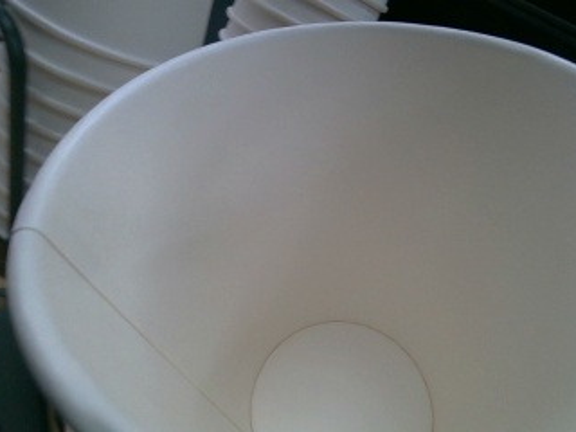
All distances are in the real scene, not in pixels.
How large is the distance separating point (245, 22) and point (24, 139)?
0.410 ft

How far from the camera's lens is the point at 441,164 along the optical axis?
106 mm

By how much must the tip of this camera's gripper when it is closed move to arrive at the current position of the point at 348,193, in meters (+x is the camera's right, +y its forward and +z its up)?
(0.005, 0.010, 0.009)

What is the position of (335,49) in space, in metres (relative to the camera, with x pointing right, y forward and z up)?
(0.012, 0.101, 0.043)

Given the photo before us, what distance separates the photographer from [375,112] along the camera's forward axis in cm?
10.7

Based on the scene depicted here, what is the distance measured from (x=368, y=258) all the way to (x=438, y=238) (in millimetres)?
25

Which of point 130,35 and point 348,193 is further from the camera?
point 130,35

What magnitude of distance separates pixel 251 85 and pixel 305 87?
14mm

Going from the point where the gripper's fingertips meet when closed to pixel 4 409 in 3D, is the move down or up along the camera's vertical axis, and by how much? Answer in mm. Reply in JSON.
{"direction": "down", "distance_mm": 22}

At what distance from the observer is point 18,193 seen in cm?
18.7

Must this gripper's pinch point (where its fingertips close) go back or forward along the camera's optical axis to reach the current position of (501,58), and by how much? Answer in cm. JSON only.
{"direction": "back", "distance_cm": 2.1}

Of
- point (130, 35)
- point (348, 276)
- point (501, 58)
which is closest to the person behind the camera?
point (501, 58)

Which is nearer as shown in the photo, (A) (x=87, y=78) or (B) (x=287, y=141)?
(B) (x=287, y=141)

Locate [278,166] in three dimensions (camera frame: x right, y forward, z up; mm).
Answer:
(-3, 112, 14)

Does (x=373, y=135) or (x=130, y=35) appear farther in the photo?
(x=130, y=35)

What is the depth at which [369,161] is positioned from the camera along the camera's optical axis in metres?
0.115

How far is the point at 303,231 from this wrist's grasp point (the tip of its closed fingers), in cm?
1.7

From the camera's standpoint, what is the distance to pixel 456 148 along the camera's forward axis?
10.1 cm

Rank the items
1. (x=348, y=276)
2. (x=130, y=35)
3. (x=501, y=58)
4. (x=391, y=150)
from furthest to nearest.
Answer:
(x=130, y=35)
(x=348, y=276)
(x=391, y=150)
(x=501, y=58)

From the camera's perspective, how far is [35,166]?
0.183 m

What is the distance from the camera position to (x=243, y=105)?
0.327 feet

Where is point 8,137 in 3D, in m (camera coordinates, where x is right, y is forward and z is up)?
(-0.123, 0.175, 0.035)

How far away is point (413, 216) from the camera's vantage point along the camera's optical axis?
11.8 centimetres

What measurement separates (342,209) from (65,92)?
0.127 m

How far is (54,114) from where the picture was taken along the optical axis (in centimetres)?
17.0

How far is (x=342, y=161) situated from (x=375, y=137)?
1.2cm

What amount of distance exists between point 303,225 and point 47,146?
12.9cm
